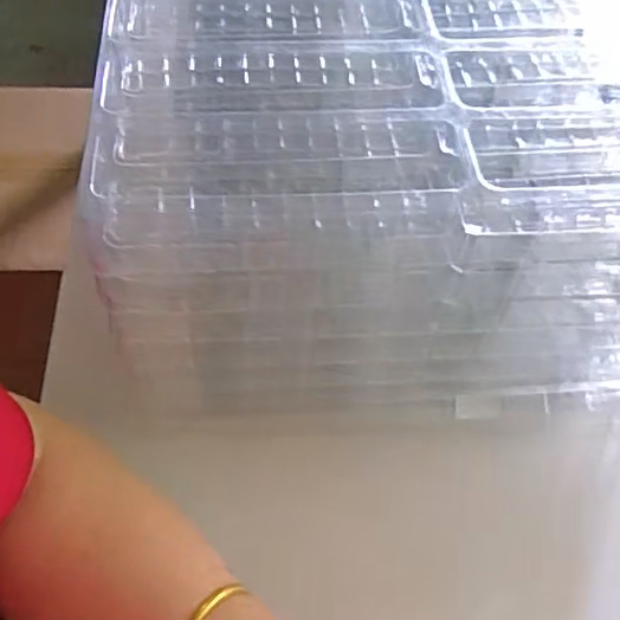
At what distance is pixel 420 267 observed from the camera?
0.340 metres

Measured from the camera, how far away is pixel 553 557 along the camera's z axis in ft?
1.433

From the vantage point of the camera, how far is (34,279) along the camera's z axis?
33.91 inches

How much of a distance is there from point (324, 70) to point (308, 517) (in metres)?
0.281

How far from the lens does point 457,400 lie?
45.2 centimetres

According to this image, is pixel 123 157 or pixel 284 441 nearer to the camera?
pixel 123 157

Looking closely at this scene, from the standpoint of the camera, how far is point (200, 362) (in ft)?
1.256

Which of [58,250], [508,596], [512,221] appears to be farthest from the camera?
[58,250]

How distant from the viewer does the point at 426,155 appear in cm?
35.0

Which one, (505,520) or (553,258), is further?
(505,520)

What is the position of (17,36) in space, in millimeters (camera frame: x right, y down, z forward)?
(-766, -718, 1752)

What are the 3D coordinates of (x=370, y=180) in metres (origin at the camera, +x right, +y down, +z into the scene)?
(0.030, -0.065, 0.346)

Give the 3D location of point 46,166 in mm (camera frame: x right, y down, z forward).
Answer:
(-365, -201, 940)

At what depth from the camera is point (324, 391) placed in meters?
0.417

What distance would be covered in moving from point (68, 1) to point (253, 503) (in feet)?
5.896

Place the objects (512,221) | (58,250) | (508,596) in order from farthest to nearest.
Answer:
(58,250), (508,596), (512,221)

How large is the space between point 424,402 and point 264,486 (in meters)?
0.120

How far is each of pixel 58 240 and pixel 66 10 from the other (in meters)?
1.227

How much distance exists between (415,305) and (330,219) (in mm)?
66

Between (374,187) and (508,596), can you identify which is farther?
(508,596)

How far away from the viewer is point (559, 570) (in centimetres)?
43.5

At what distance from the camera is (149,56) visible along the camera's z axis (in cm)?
38.4

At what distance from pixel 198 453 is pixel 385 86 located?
264mm
